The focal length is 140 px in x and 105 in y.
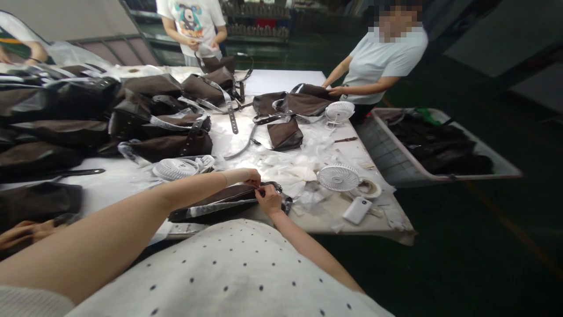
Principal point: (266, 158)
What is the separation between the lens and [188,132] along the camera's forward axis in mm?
675

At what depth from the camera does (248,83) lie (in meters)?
1.313

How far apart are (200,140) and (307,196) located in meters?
0.646

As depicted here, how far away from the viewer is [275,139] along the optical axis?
81.5 centimetres

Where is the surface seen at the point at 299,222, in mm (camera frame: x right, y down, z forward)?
(146, 377, 628)

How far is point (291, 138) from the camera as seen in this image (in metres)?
0.789

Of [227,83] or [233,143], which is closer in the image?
[233,143]

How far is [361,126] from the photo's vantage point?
62.10 inches

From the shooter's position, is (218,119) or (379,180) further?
(218,119)

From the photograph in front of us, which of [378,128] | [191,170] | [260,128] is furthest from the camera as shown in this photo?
[378,128]

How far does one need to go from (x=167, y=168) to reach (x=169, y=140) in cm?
19.5

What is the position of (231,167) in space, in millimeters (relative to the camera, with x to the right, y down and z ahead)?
(-183, 60, 752)

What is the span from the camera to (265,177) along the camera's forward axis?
0.739 meters

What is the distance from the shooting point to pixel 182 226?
1.926 ft

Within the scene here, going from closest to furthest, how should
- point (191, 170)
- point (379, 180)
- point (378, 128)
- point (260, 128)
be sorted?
point (191, 170)
point (379, 180)
point (260, 128)
point (378, 128)

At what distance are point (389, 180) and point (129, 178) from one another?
70.04 inches

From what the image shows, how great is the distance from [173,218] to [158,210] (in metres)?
0.283

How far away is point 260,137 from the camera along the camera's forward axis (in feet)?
3.016

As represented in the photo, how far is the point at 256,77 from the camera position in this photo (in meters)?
1.398

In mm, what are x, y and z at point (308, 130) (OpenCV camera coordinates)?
(272, -242, 910)

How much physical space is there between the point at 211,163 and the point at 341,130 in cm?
89.4

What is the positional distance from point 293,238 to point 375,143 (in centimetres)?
143.8

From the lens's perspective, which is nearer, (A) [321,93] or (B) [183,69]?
(A) [321,93]
